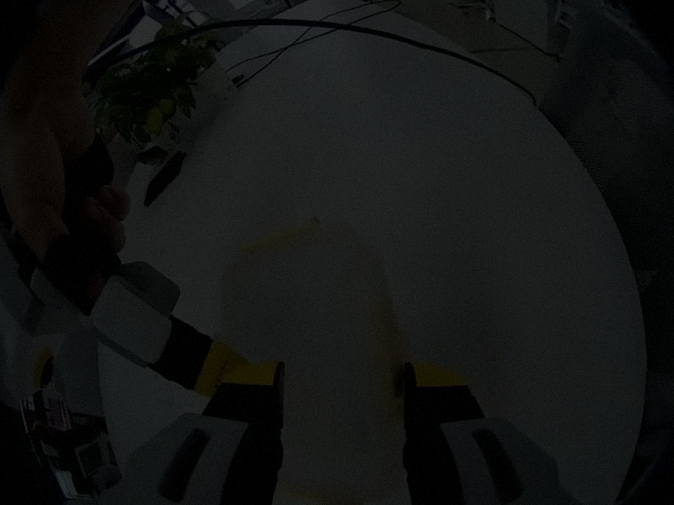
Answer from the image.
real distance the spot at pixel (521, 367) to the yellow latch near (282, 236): 251 millimetres
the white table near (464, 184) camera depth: 190 millimetres
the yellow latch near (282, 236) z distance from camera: 251 millimetres
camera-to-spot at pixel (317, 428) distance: 172 millimetres
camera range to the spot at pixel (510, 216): 165 millimetres
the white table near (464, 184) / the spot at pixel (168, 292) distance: 228 millimetres
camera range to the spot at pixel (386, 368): 170 millimetres
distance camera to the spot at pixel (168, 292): 90 millimetres
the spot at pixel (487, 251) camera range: 166 millimetres
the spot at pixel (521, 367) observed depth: 127 millimetres
